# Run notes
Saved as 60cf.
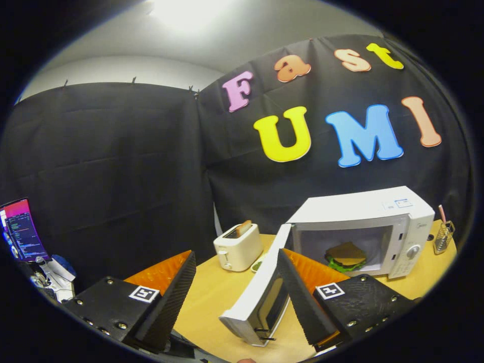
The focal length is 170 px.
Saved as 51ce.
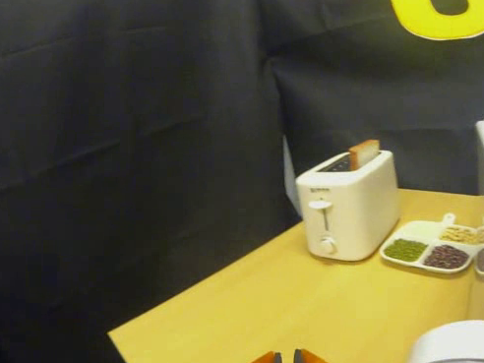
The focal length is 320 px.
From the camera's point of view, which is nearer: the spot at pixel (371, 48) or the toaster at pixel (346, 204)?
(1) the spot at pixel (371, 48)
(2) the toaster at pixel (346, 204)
(2) the toaster at pixel (346, 204)

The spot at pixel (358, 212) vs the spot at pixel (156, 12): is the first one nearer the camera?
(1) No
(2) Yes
(2) Yes

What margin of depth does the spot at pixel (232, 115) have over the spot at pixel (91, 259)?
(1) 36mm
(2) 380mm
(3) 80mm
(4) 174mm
(4) 174mm

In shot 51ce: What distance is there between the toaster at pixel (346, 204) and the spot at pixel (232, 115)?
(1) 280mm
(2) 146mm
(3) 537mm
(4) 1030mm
(3) 537mm

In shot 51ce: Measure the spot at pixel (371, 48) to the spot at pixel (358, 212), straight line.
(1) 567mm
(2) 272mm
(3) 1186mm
(1) 567mm

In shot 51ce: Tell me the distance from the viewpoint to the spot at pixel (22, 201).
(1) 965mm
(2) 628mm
(2) 628mm

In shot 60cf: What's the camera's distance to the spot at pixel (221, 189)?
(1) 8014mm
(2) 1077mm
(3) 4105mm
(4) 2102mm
(2) 1077mm

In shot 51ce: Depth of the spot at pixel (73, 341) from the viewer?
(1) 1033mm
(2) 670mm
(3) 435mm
(2) 670mm

